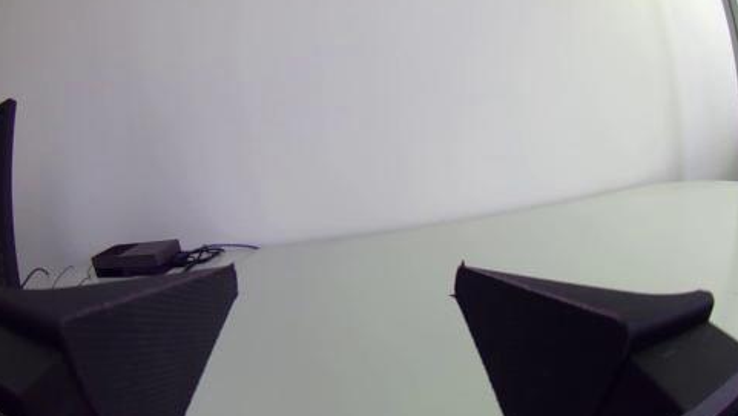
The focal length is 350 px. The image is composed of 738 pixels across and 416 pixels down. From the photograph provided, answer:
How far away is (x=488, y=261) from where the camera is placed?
0.565 m

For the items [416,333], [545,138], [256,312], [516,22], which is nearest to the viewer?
[416,333]

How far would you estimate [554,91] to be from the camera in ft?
2.362

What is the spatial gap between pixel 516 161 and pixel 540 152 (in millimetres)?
71

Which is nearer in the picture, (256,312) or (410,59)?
(256,312)

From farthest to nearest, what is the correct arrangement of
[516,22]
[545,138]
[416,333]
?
[545,138] > [516,22] > [416,333]

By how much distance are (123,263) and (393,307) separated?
0.646m

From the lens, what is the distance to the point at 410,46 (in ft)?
2.283

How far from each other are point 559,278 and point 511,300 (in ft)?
1.478

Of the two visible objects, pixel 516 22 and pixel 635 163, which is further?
pixel 635 163

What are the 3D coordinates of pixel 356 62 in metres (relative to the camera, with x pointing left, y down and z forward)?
(0.023, -0.312, 0.704)

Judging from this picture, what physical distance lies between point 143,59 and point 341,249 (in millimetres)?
680

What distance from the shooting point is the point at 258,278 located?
2.097 feet

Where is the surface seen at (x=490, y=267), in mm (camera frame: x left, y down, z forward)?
(-198, 99, 540)

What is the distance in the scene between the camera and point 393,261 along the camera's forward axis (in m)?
0.637

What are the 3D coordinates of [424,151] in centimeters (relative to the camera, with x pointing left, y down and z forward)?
(-12.3, -12.4, 75.9)

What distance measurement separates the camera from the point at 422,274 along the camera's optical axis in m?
0.564

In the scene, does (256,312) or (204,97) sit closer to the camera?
(256,312)

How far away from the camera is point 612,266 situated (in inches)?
17.20

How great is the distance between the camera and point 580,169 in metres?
0.770

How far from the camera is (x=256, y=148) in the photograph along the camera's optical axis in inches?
29.72

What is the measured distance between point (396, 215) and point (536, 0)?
0.628 meters

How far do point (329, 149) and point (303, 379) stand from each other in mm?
522
